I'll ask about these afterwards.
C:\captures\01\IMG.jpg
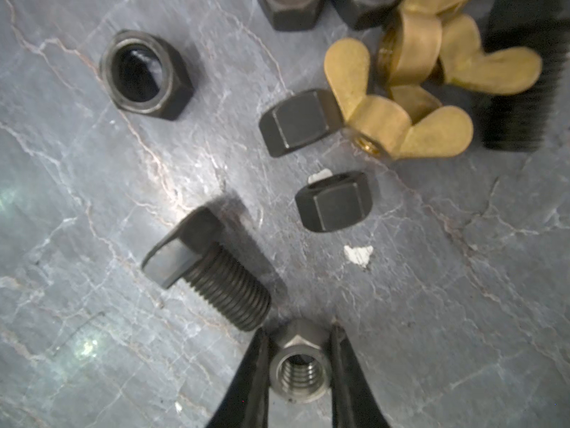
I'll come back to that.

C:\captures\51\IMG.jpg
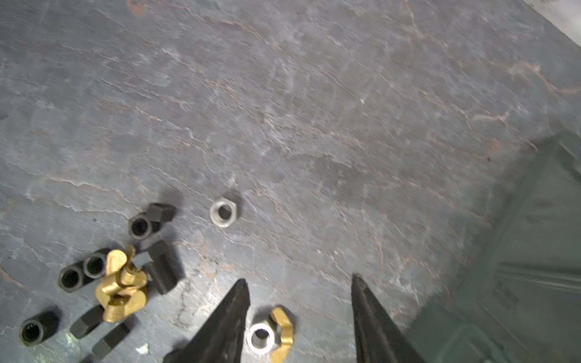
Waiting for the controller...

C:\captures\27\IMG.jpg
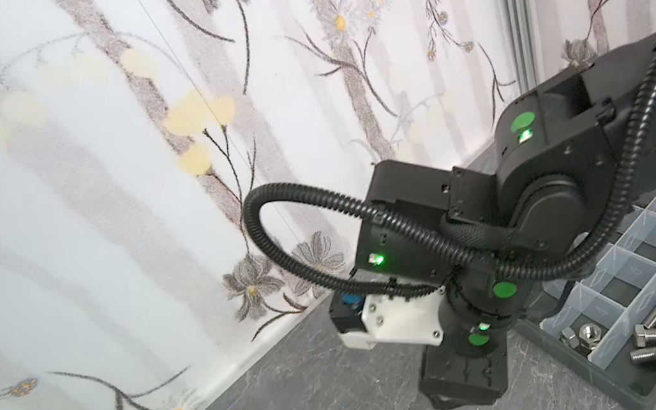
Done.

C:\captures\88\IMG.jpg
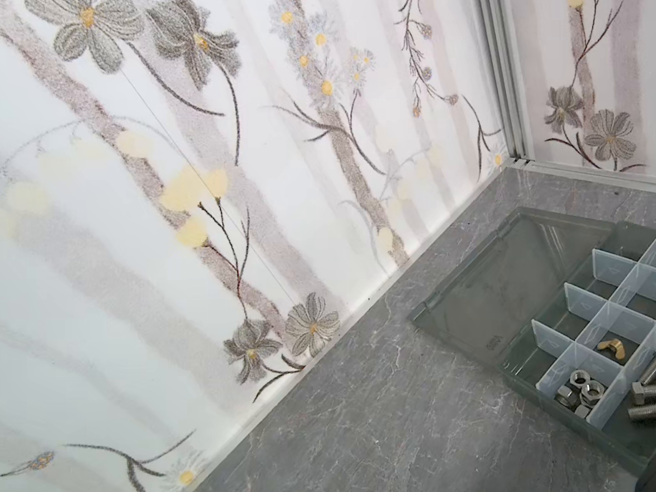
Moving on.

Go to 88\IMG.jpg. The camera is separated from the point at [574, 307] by 50.6 cm.
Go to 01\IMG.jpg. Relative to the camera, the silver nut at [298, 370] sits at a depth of 9.6 cm.
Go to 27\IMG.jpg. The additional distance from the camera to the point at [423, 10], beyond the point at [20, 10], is 20.8 cm.
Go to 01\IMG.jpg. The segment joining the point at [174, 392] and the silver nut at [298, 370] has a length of 5.4 cm.
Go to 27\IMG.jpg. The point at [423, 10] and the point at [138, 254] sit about 54.9 cm from each other.
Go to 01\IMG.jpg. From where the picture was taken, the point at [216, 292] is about 7.6 cm away.
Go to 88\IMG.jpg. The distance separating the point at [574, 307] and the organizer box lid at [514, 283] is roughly 11.5 cm.
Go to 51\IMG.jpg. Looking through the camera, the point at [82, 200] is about 19.3 cm away.
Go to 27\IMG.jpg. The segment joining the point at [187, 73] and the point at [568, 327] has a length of 54.9 cm.
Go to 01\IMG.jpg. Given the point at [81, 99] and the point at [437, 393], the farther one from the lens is the point at [437, 393].
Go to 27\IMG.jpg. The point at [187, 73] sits 59.7 cm from the camera.
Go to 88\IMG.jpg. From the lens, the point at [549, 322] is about 51.7 cm away.
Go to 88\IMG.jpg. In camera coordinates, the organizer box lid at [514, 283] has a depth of 61.1 cm.
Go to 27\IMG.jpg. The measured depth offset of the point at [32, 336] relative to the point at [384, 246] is 34.5 cm.
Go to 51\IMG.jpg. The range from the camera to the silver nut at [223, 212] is 19.4 cm.
